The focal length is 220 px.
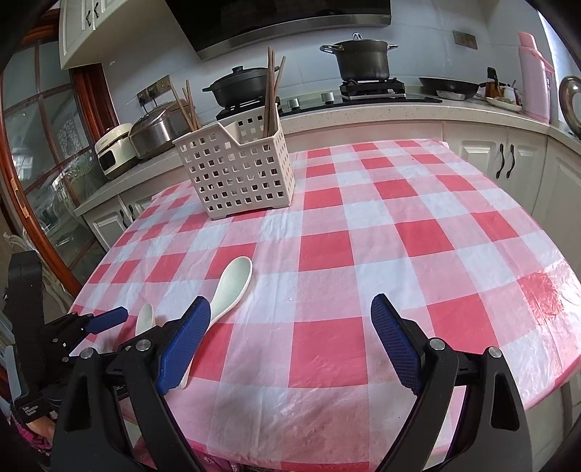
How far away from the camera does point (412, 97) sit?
0.558m

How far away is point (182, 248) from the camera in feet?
1.042

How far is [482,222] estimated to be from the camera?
0.674 feet

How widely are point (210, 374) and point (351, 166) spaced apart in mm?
401

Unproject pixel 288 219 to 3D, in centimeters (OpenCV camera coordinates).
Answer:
(-0.4, -2.9, 30.8)

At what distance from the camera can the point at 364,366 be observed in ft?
0.447

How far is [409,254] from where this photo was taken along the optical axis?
8.10 inches

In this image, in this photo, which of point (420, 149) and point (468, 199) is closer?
point (468, 199)

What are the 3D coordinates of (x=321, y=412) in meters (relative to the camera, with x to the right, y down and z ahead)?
(0.020, 0.115, 0.117)

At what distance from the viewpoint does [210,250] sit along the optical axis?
0.294 meters

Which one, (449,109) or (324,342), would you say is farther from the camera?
(449,109)

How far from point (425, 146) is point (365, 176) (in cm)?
23.1

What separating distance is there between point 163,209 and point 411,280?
0.543 m

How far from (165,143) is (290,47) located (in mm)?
739

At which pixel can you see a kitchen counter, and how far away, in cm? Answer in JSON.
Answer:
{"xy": [363, 113], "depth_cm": 46.3}

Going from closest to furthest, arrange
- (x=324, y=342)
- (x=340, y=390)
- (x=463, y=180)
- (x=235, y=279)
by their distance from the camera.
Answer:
(x=340, y=390) → (x=324, y=342) → (x=235, y=279) → (x=463, y=180)

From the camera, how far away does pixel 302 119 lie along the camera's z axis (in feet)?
1.602

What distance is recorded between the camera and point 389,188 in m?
0.314
